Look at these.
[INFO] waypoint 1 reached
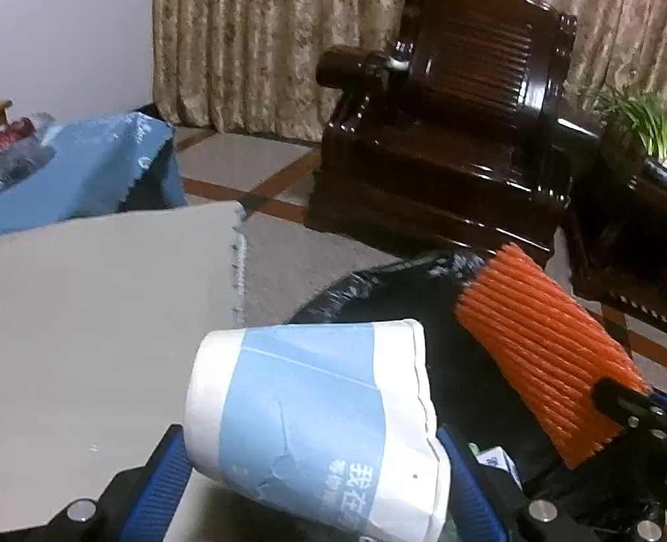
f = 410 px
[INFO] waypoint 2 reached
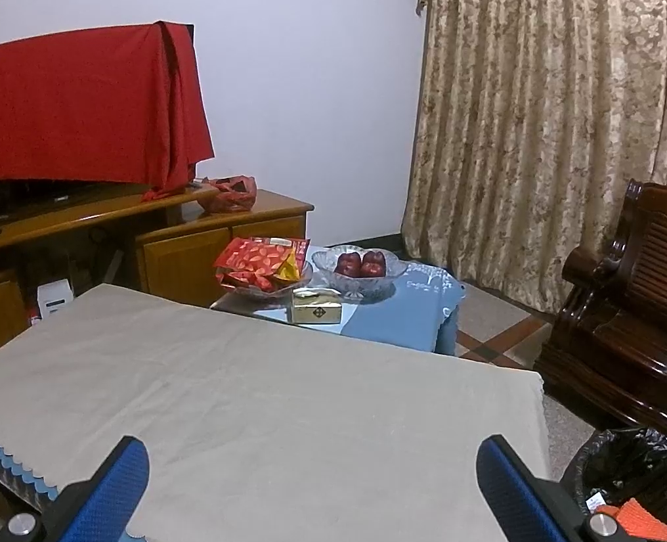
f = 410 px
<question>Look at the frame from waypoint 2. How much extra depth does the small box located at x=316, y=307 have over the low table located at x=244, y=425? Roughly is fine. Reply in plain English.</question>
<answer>Depth difference is 13 inches.</answer>
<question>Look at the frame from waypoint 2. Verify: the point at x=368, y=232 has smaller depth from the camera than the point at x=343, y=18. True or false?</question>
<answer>False</answer>
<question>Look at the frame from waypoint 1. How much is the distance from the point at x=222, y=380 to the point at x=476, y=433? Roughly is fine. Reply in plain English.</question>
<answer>Approximately 14 inches.</answer>
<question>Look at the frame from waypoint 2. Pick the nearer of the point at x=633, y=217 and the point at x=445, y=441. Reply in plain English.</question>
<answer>The nearer one is the point at x=445, y=441.</answer>
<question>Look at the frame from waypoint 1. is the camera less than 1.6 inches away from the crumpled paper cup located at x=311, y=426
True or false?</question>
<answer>False</answer>
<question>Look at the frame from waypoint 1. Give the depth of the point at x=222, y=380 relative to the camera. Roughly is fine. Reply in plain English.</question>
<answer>Somewhere near 4 inches.</answer>
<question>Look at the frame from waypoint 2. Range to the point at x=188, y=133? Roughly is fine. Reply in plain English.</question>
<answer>That's 56 inches.</answer>
